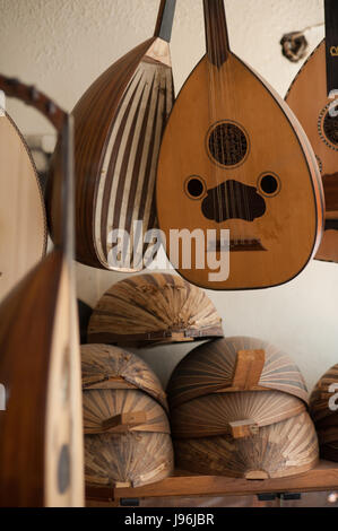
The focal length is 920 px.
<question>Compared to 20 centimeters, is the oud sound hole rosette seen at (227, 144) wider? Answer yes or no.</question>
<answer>no</answer>
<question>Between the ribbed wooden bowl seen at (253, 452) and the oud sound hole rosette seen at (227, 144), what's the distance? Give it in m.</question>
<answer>I get 0.745 meters.</answer>
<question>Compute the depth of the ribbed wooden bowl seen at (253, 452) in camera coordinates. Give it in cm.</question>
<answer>The depth is 223.9 centimeters.</answer>
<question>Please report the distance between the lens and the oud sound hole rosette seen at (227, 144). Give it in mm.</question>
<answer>It's 2146 millimeters away.</answer>
